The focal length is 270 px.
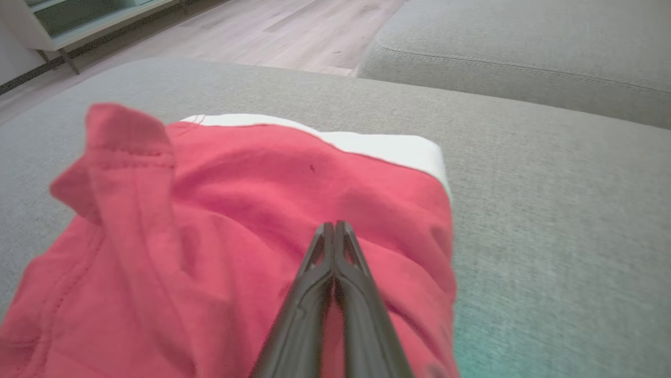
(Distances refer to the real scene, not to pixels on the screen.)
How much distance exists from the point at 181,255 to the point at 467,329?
119mm

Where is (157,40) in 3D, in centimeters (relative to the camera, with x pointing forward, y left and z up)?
(171.8, 112.0, 93.4)

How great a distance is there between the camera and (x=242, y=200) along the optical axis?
0.388ft

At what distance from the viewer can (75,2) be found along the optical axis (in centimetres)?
143.5

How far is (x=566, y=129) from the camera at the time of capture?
0.20m

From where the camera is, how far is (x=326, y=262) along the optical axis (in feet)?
0.26

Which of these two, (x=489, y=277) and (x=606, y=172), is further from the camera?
(x=606, y=172)

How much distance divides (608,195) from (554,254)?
0.205 ft

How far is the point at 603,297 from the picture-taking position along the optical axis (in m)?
0.11

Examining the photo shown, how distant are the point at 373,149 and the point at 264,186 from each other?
0.199 ft

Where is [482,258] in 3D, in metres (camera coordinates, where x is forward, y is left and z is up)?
(0.131, -0.072, -0.034)

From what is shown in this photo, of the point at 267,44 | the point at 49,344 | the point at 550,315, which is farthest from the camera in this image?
the point at 267,44

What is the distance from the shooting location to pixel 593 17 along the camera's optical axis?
40.8 centimetres

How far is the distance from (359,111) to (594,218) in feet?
0.57

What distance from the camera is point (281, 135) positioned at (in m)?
0.14

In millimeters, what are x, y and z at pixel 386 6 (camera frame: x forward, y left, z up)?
(1758, -316, 1140)

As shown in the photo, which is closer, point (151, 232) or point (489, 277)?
point (151, 232)

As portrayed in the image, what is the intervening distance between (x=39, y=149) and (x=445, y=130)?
15.32 inches

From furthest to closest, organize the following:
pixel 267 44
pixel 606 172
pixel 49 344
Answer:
pixel 267 44 > pixel 606 172 > pixel 49 344

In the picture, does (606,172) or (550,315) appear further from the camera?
(606,172)

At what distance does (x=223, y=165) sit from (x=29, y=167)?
0.858 ft

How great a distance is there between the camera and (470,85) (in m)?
0.41

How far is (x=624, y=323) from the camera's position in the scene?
0.10 meters
